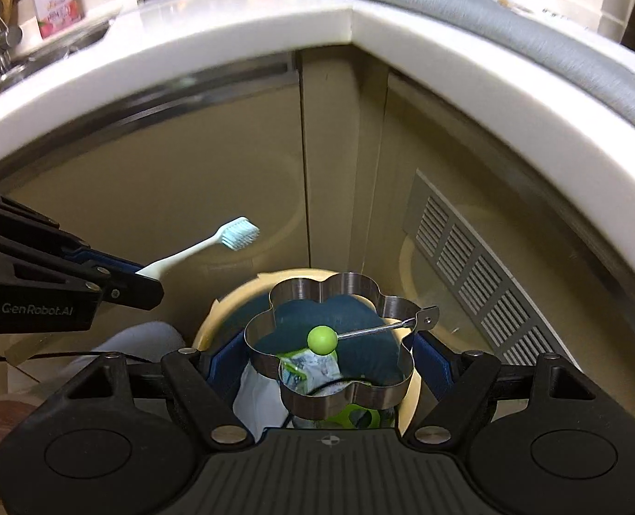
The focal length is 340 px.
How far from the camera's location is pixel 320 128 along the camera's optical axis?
359 millimetres

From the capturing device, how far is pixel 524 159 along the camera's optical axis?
0.18 metres

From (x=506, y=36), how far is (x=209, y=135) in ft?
0.89

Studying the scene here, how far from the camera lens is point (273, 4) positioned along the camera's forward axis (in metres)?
0.27

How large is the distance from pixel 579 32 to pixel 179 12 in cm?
52.4

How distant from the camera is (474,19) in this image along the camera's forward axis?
0.646ft

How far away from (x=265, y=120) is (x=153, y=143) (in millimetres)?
113

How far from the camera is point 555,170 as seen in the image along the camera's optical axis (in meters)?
0.15

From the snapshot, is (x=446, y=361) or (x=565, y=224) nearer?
(x=446, y=361)

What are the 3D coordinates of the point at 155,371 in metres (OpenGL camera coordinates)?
(-0.045, -0.031, -0.084)

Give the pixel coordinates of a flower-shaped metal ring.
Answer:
(331, 351)

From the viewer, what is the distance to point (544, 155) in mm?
149

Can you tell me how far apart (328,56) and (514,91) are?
201 millimetres

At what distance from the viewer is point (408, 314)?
0.15 meters

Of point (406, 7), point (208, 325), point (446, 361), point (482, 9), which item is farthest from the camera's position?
point (208, 325)

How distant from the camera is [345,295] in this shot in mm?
169

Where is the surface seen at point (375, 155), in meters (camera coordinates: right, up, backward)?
(0.064, 0.112, -0.365)

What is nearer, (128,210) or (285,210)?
(128,210)
